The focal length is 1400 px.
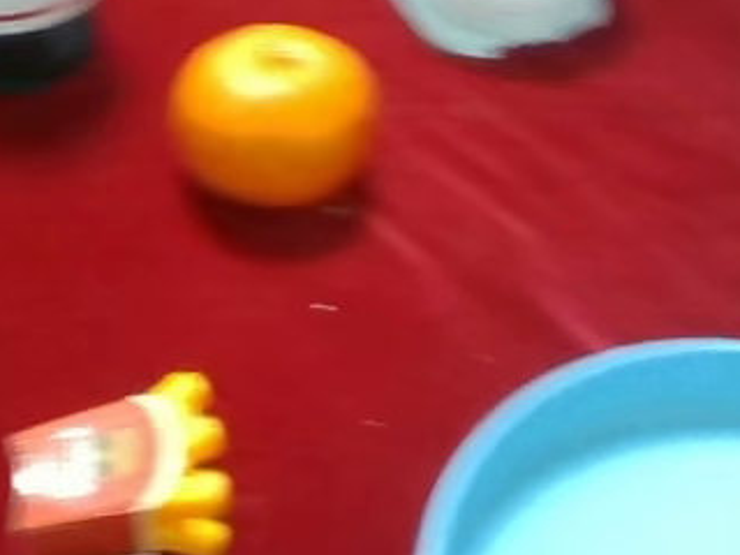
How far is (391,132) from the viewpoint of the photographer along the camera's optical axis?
58.2 cm

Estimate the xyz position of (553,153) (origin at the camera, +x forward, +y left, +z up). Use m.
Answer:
(0.582, -0.075, 0.051)

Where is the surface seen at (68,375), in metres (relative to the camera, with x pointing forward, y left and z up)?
(0.479, 0.104, -0.034)

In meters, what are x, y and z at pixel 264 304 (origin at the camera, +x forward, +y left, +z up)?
(0.510, 0.038, -0.010)

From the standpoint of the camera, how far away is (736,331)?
1.713 ft

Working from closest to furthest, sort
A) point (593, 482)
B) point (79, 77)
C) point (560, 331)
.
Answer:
point (593, 482)
point (560, 331)
point (79, 77)

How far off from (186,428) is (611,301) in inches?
7.07

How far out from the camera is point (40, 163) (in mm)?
550

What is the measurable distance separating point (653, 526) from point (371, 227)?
0.157m

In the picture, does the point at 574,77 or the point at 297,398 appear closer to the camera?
the point at 297,398

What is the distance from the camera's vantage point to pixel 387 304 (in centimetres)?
51.5

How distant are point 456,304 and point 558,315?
0.122ft

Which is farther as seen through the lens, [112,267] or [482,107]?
[482,107]

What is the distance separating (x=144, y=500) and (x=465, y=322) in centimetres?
15.1

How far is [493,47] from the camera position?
62.3cm

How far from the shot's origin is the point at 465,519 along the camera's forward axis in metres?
0.429

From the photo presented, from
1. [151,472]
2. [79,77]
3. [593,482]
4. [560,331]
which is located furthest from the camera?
[79,77]

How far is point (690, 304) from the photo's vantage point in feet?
1.736

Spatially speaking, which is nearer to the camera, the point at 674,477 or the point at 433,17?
the point at 674,477

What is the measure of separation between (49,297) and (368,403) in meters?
0.122

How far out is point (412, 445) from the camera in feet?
1.553

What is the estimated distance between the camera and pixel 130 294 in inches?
19.98

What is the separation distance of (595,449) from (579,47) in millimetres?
229
